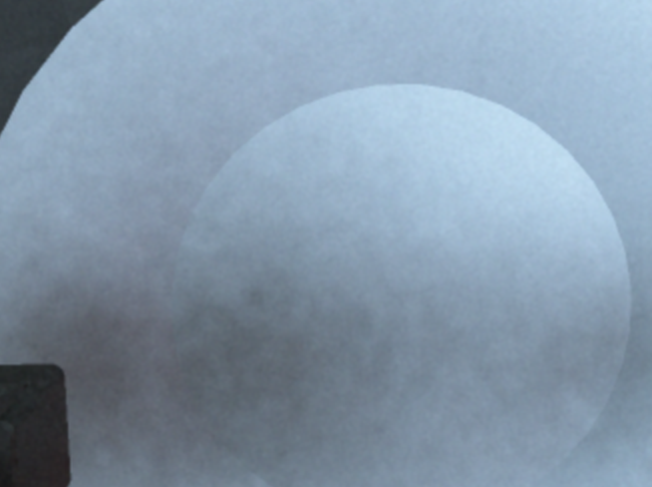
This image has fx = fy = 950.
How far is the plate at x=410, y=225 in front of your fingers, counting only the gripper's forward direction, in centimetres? around 5.8 centimetres
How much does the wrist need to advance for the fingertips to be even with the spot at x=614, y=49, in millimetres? around 49 millimetres
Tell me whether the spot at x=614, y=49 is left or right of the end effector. right
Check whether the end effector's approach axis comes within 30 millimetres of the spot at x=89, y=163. no
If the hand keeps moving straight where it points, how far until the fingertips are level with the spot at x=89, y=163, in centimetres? around 4.9 centimetres
